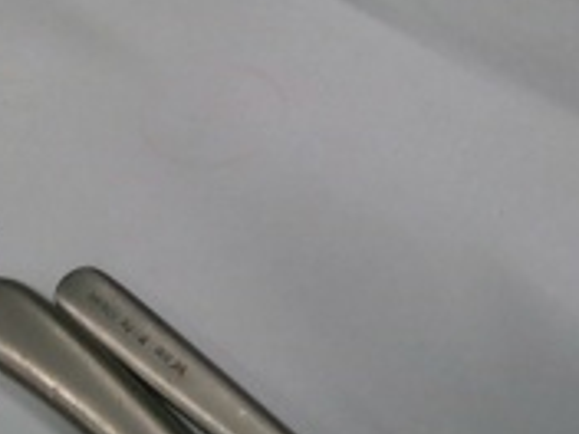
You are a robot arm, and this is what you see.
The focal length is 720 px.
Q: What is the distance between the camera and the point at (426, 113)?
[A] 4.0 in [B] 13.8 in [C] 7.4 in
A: [C]
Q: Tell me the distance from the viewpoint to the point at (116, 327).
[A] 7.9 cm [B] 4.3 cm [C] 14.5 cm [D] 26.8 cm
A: [C]
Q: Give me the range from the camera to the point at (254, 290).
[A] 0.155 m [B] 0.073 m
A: [A]
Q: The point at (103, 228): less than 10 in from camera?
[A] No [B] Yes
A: [B]
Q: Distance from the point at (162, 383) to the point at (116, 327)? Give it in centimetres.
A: 1.7 cm
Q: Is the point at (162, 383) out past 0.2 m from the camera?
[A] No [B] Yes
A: [A]
